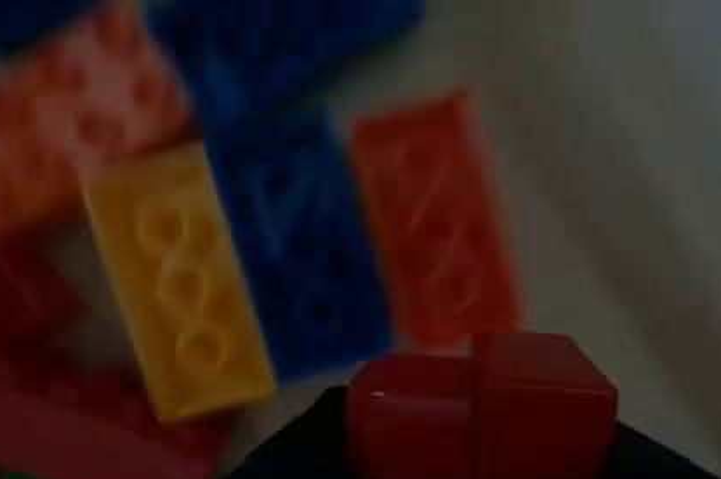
the yellow brick at (160, 226) grip opening: 3 cm.
the blue block at (280, 167) measured width: 3 cm.
the red block at (429, 200) actual length: 6 cm.
the red block at (429, 200) breadth: 3 cm.
the yellow brick at (160, 226) measured length: 6 cm.
